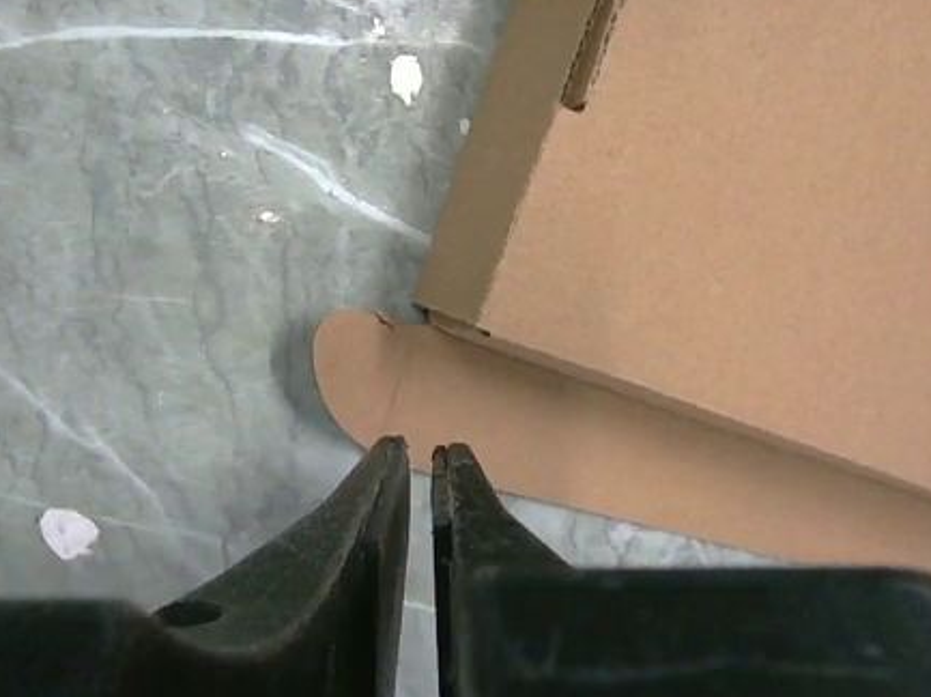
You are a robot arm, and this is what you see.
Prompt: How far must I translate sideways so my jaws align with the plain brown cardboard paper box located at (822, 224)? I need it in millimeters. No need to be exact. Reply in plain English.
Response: The side-to-side move that centers the gripper on the plain brown cardboard paper box located at (822, 224) is 77 millimeters to the right.

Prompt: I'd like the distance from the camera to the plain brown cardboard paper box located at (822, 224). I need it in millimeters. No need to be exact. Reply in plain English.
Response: The camera sees the plain brown cardboard paper box located at (822, 224) at a depth of 169 millimeters.

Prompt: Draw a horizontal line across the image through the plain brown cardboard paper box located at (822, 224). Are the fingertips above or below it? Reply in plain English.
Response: The fingertips appear below the plain brown cardboard paper box located at (822, 224) in the image.

